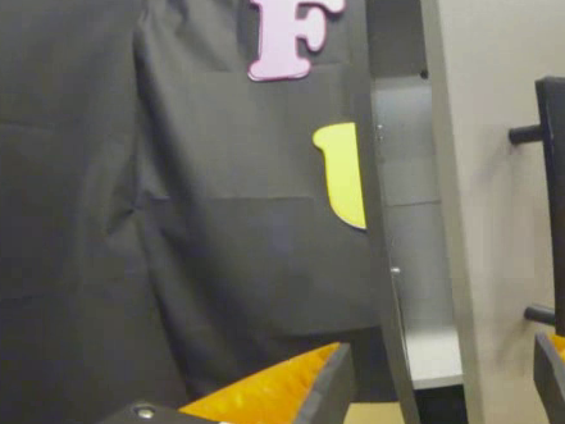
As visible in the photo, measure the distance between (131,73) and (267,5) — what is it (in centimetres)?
49.7

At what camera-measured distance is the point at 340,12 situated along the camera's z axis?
112.1 cm

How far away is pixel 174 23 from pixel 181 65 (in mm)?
192

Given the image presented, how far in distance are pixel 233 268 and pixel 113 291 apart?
0.336 metres

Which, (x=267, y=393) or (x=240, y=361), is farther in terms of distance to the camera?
(x=240, y=361)

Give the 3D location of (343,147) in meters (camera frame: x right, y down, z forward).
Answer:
(0.165, -0.196, 1.087)

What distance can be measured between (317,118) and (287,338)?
682 mm

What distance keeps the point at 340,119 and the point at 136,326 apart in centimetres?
85.8

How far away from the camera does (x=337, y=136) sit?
3.591ft

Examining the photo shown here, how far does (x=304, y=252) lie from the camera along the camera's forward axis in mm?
1052

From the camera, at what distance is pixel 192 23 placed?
3.895 feet

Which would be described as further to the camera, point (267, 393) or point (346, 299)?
point (346, 299)

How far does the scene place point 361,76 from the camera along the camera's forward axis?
1.078ft

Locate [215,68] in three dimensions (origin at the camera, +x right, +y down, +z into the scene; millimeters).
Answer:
(-222, -464, 1157)

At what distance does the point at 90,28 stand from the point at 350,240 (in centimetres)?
98.9

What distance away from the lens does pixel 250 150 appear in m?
1.105

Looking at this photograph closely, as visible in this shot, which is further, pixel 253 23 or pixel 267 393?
pixel 253 23

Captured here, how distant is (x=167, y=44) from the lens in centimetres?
117.4

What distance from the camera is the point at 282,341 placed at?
41.33 inches

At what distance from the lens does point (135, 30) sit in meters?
1.168

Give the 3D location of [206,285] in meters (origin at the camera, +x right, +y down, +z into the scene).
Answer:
(-0.209, 0.220, 1.069)
